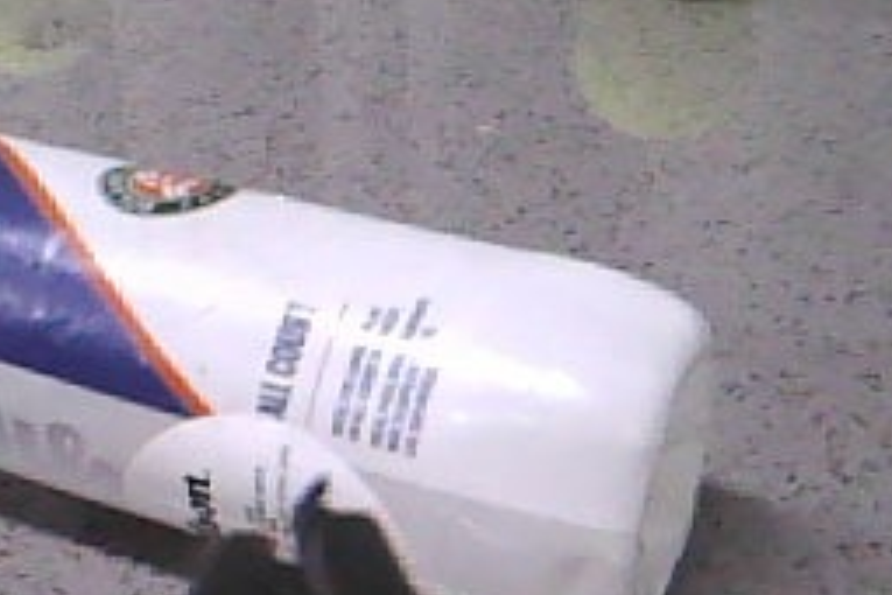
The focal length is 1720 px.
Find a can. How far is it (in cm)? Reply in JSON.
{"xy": [180, 351], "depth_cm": 33.0}
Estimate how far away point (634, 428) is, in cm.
29.6
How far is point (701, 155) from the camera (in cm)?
52.5
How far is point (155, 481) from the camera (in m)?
0.337
